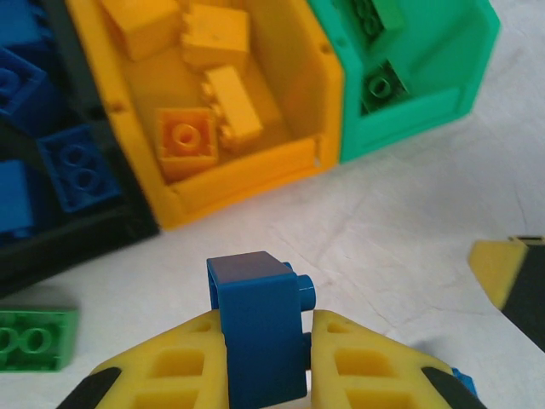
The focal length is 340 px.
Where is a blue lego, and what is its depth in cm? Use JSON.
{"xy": [83, 182], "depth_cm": 19.9}
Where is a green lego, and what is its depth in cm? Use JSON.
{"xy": [37, 338], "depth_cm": 18.5}
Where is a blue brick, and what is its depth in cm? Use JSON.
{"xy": [32, 106], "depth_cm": 19.7}
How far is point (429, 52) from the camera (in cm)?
25.6
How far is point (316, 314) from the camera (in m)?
0.085
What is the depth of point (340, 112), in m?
0.199
